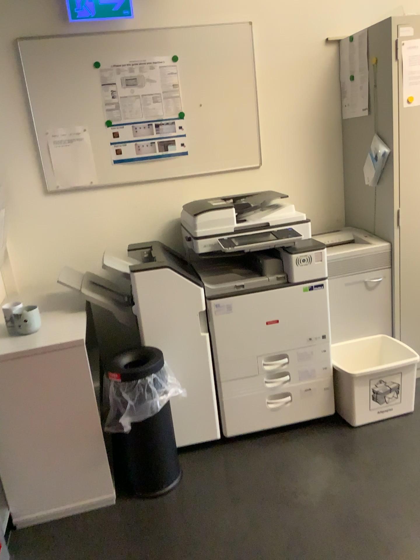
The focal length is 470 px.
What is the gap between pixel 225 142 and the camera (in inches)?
103

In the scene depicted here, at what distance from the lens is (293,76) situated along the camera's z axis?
262 cm

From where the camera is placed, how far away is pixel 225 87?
99.6 inches

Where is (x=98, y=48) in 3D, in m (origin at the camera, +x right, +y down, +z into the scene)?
(-0.55, -1.13, 2.33)

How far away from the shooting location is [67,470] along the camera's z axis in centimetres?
190

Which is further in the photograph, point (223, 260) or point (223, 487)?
point (223, 260)

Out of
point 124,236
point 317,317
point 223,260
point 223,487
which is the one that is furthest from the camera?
point 124,236

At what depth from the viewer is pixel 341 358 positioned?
2.49 metres

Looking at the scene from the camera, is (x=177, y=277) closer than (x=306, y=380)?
Yes

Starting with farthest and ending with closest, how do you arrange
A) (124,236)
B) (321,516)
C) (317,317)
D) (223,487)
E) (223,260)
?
(124,236) → (223,260) → (317,317) → (223,487) → (321,516)

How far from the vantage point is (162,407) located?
197cm

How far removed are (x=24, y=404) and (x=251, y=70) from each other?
2.02m

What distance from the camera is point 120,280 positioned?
2182 mm

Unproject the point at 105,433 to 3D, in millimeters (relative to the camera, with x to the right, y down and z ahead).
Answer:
(-476, 729, 2127)

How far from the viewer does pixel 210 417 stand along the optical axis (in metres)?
2.24

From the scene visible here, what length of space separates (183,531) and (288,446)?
2.19 ft

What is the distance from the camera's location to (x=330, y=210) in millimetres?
2836

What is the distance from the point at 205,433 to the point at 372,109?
1856 millimetres

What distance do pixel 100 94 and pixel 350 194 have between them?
4.98 feet

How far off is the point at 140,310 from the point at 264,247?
0.64 m

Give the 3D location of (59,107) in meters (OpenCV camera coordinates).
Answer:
(-0.76, -0.85, 2.36)

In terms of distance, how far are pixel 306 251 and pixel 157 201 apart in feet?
3.00

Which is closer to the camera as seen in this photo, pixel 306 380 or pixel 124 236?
pixel 306 380
